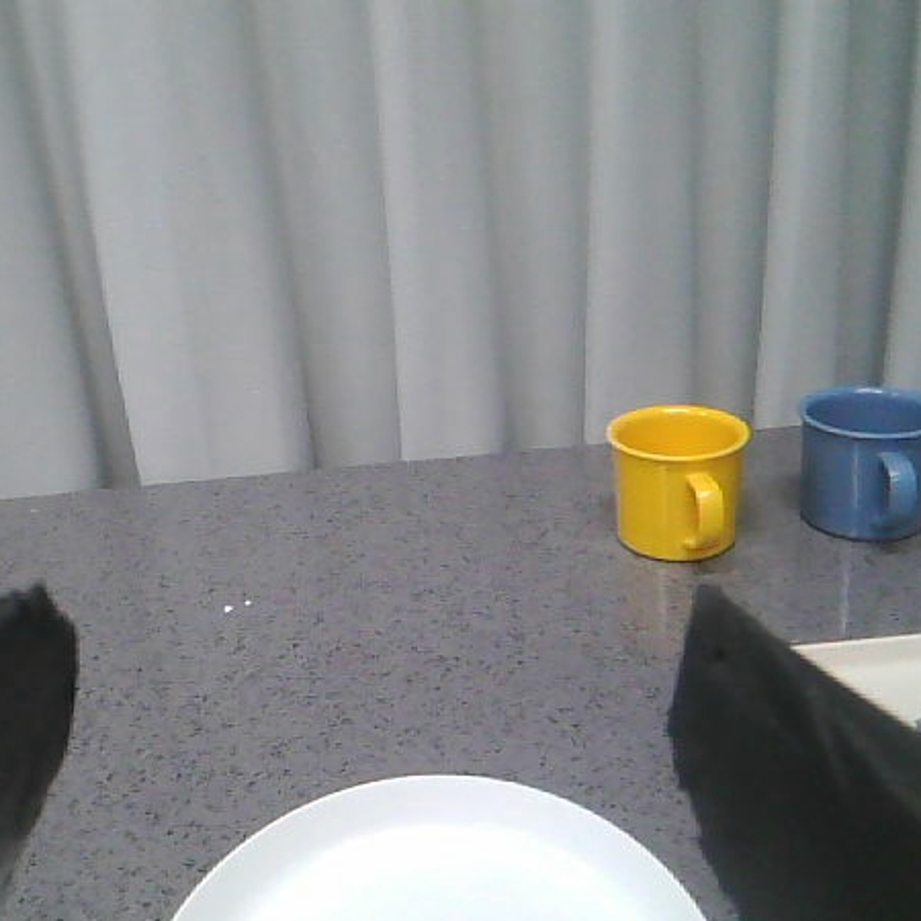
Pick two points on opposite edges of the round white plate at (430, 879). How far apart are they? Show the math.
True span ~ 16.7 cm
Opposite edges: (205, 879), (674, 879)
Span in pixels = 674 - 205 = 469 px
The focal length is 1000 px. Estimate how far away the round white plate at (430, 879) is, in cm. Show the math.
Distance from the camera = focal length * true span / span in pixels = 1000 * 16.7 / 469 = 35.6 cm
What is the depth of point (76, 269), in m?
0.722
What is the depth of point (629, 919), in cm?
35.2
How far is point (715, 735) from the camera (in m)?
0.100
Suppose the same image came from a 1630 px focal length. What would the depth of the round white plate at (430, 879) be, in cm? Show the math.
Distance from the camera = focal length * true span / span in pixels = 1630 * 16.7 / 469 = 58.0 cm
